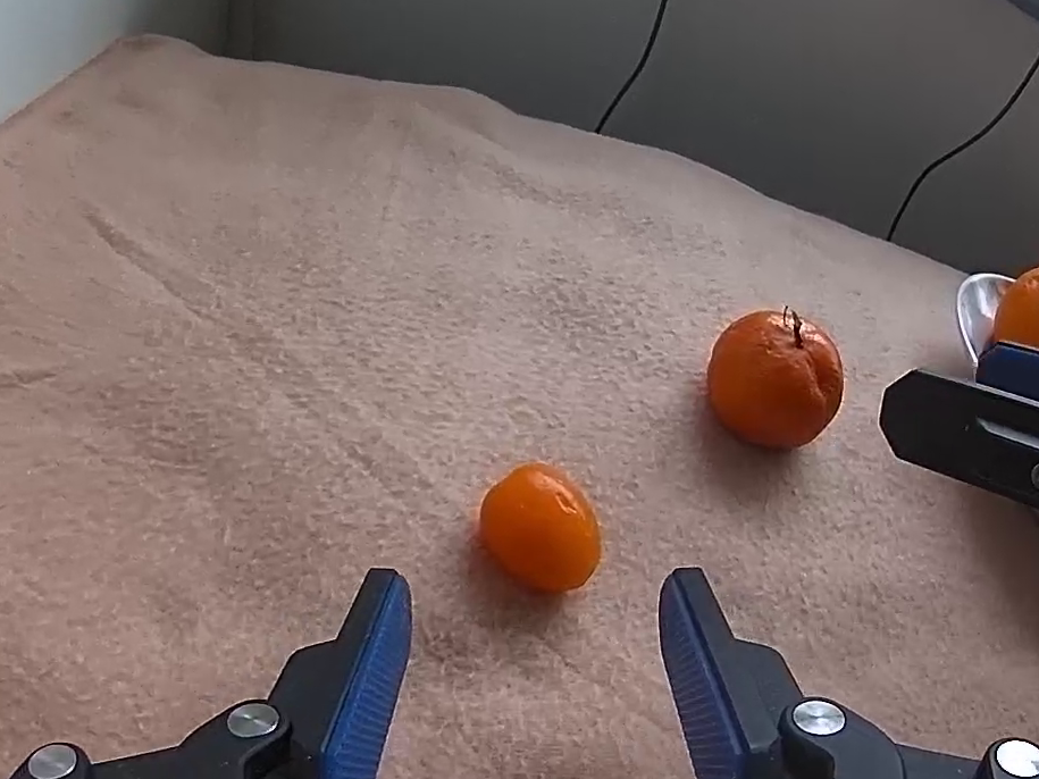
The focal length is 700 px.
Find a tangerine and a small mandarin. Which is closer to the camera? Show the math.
Tangerine: at (773, 371), depth ≈ 18.5 cm
Small mandarin: at (539, 530), depth ≈ 14.3 cm
Compare the depths: 14.3 < 18.5
Closer to the camera: small mandarin
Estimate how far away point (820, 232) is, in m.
0.313
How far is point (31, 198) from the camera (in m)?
0.177
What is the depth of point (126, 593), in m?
0.119
